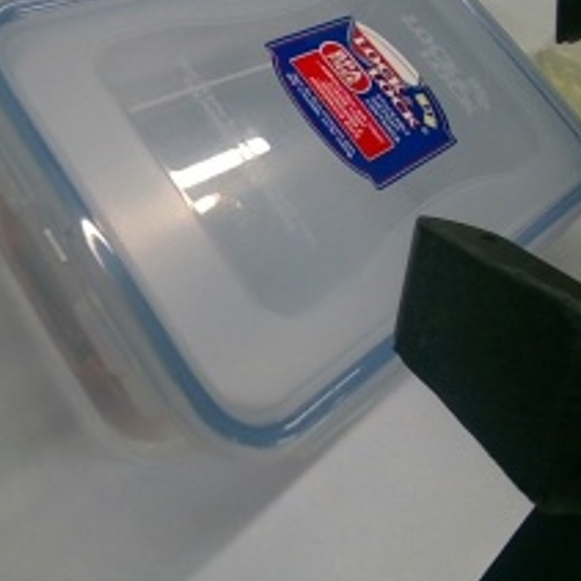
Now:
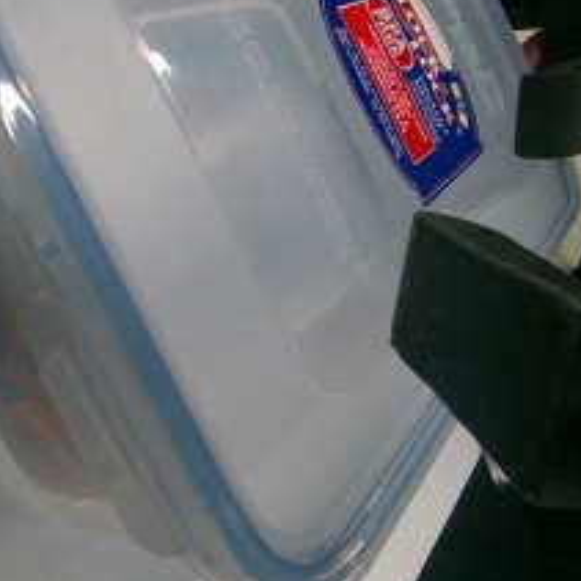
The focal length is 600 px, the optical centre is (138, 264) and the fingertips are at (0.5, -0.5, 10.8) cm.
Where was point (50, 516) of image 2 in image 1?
[134, 457]
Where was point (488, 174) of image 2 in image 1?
[465, 161]
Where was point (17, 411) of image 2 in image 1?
[89, 367]
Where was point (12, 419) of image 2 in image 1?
[88, 376]
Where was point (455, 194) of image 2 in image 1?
[418, 179]
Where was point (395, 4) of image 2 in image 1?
[352, 46]
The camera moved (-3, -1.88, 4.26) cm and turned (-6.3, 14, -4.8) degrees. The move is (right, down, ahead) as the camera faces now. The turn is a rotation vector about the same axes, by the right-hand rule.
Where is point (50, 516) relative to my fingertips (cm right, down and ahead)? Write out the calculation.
In image 1: (134, 457)
Lens distortion: small
Without the rotation = (134, 457) rotated by (6.3, -14, 4.8) degrees = (-27, 384)
Parallax in y = 384 - 516 = -132 px
Pixels from centre = 384 - 264 = 120 px
Depth = (focal length × move down - pixels from centre × move ahead) / parallax = (600 × (-1.88) - 120 × 4.26) / (-132) = (-1128 - 511.2) / (-132) = -1639.2 / (-132) = 12.4 cm
Right of the camera = (x - centre x) × depth / focal length = (50 - 138) × 12.4 / 600 = -1.8 cm
Down from the camera = (y - centre y) × depth / focal length = (516 - 264) × 12.4 / 600 = 5.2 cm
From the fingertips = (right, down, depth) - fingertips = (-1.8, 5.2, 12.4) - (0.5, -0.5, 10.8) = (-2.3, 5.7, 1.6) cm
Would closing now pinch that exact spot? no
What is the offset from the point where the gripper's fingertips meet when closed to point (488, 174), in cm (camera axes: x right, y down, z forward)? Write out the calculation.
In image 1: (465, 161)
Lens distortion: small
Without the rotation = (465, 161) rotated by (6.3, -14, 4.8) degrees = (308, 125)
Parallax in x = 308 - 488 = -180 px
Pixels from centre = 308 - 138 = 170 px
Depth = (focal length × move right - pixels from centre × move ahead) / parallax = (600 × (-3) - 170 × 4.26) / (-180) = (-1800 - 724.2) / (-180) = -2524.2 / (-180) = 14.0 cm
Right of the camera = (x - centre x) × depth / focal length = (488 - 138) × 14.0 / 600 = 8.2 cm
Down from the camera = (y - centre y) × depth / focal length = (174 - 264) × 14.0 / 600 = -2.1 cm
From the fingertips = (right, down, depth) - fingertips = (8.2, -2.1, 14.0) - (0.5, -0.5, 10.8) = (7.7, -1.6, 3.2) cm
Would closing now pinch that exact spot? no
